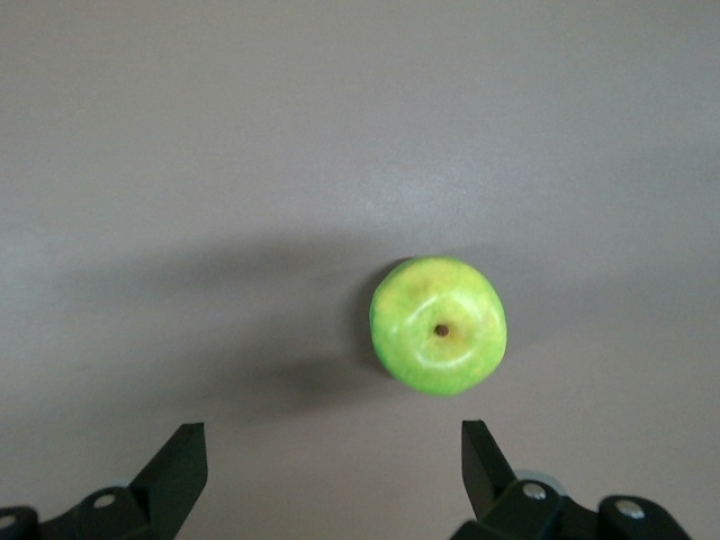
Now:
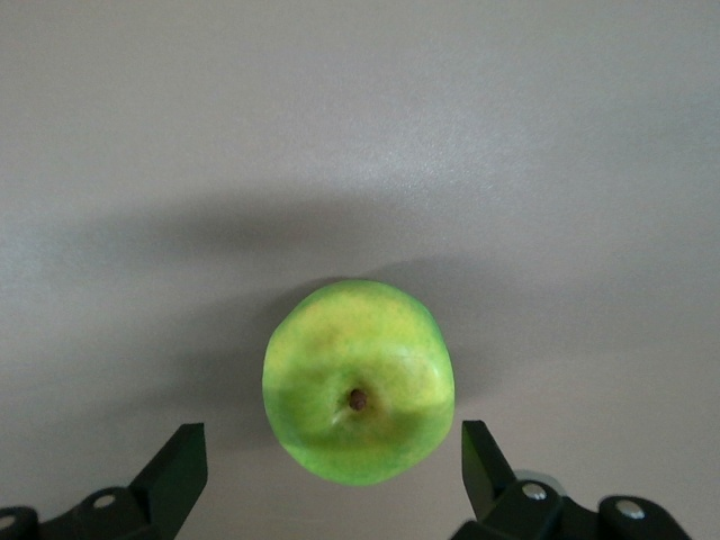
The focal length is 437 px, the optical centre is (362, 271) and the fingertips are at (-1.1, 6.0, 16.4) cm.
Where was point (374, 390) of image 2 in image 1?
[454, 323]
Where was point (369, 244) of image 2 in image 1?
[437, 233]
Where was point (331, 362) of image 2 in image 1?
[426, 302]
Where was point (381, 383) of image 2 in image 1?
[460, 316]
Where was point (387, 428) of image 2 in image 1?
[463, 349]
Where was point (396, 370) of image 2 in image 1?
[470, 308]
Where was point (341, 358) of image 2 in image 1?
[433, 299]
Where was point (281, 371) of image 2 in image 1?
[390, 309]
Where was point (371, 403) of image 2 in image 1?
[451, 333]
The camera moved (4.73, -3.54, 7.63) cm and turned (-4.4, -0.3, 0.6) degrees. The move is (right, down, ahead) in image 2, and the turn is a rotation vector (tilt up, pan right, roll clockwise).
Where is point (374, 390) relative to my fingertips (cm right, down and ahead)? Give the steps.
Same point in image 1: (454, 323)
Lens distortion: small
Corrected for the turn = (454, 323) rotated by (4.4, 0.3, -0.6) degrees = (456, 288)
Parallax in y = 288 - 390 = -102 px
Pixels from centre = 288 - 271 = 17 px
Depth = (focal length * move down - pixels from centre * move ahead) / parallax = (437 * (-3.54) - 17 * 7.63) / (-102) = (-1546.98 - 129.71) / (-102) = -1676.69 / (-102) = 16.4 cm
Right of the camera = (x - centre x) * depth / focal length = (374 - 362) * 16.4 / 437 = 0.5 cm
Down from the camera = (y - centre y) * depth / focal length = (390 - 271) * 16.4 / 437 = 4.5 cm
Offset = (right, down, depth) - fingertips = (0.5, 4.5, 16.4) - (-1.1, 6.0, 16.4) = (1.6, -1.5, 0.0) cm
Between the fingers? maybe
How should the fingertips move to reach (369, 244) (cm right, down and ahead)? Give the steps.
Same point in image 1: (437, 233)
Lens distortion: small
Corrected for the turn = (437, 233) rotated by (4.4, 0.3, -0.6) degrees = (440, 198)
Parallax in x = 440 - 369 = 71 px
Pixels from centre = 440 - 362 = 78 px
Depth = (focal length * move right - pixels from centre * move ahead) / parallax = (437 * 4.73 - 78 * 7.63) / 71 = (2067.01 - 595.14) / 71 = 1471.87 / 71 = 20.7 cm
Right of the camera = (x - centre x) * depth / focal length = (369 - 362) * 20.7 / 437 = 0.3 cm
Down from the camera = (y - centre y) * depth / focal length = (244 - 271) * 20.7 / 437 = -1.3 cm
Offset = (right, down, depth) - fingertips = (0.3, -1.3, 20.7) - (-1.1, 6.0, 16.4) = (1.4, -7.3, 4.3) cm
Between the fingers? no
